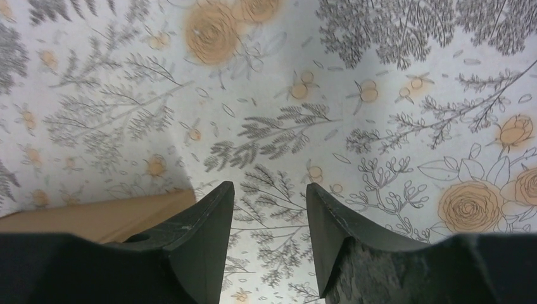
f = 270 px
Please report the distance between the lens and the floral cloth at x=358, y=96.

18.7 cm

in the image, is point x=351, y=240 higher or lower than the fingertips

lower

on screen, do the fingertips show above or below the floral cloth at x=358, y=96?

below

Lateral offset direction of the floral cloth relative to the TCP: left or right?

right

